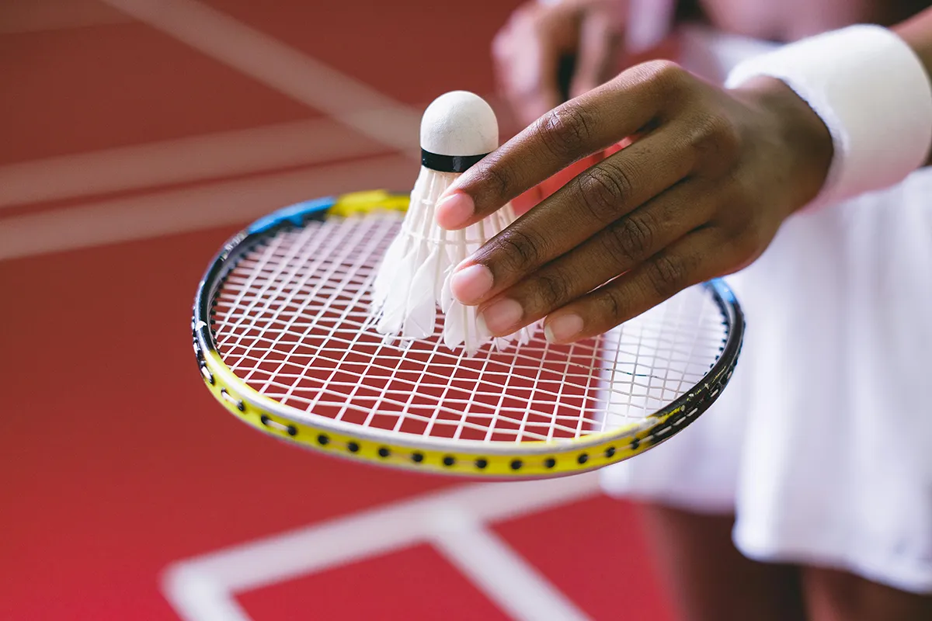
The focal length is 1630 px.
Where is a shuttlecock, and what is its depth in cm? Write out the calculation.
Location: (432, 243)
Opposite edges: (421, 338), (462, 90)
Size in the image = sqrt((462 - 421)^2 + (338 - 90)^2) = 251 px
Physical size ≈ 8.6 cm
Depth = focal length * physical size / size in the image = 1630 * 8.6 / 251 = 55.8 cm
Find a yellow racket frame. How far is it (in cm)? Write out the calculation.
Location: (433, 447)
Opposite edges: (195, 339), (676, 432)
Size in the image = sqrt((676 - 195)^2 + (432 - 339)^2) = 490 px
Physical size ≈ 14.6 cm
Depth = focal length * physical size / size in the image = 1630 * 14.6 / 490 = 48.6 cm
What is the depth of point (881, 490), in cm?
68.5
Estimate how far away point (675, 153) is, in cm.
49.2
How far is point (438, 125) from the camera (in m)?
0.530
